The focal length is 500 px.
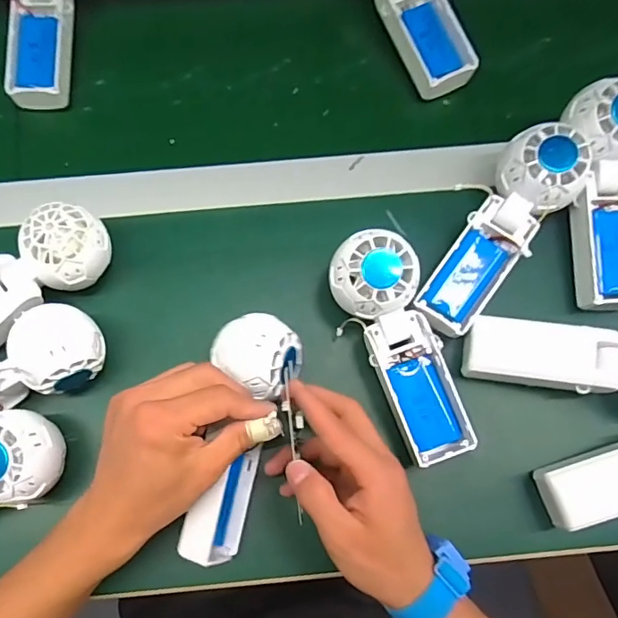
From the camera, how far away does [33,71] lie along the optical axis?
0.440 m

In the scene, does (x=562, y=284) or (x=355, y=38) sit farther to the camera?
(x=355, y=38)

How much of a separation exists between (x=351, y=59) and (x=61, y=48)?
10.00 inches

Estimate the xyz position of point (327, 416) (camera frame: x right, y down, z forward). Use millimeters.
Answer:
(11, 68, 307)

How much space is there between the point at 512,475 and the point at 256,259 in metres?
0.266

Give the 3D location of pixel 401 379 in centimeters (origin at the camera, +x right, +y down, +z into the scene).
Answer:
(6.6, 5.4, 37.2)

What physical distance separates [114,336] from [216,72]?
259 mm

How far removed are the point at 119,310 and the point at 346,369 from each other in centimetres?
19.0

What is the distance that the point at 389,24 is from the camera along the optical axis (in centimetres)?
48.9

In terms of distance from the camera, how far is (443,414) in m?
0.373

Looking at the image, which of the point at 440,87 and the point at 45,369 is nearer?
the point at 45,369

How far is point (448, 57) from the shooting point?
48.4 centimetres

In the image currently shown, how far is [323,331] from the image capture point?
1.356 feet

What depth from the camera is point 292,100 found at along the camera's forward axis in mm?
483

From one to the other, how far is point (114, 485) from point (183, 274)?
19.7cm

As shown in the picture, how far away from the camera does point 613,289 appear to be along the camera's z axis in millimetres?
412

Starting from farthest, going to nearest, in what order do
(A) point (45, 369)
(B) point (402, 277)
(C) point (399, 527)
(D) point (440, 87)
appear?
(D) point (440, 87) > (B) point (402, 277) > (A) point (45, 369) > (C) point (399, 527)

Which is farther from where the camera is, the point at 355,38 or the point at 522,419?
the point at 355,38

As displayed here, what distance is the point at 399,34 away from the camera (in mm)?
480

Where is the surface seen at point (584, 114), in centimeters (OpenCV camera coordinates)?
(20.5, -14.2, 42.7)

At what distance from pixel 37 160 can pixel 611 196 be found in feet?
1.556

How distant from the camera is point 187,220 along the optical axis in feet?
1.365

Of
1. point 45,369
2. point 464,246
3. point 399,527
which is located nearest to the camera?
point 399,527
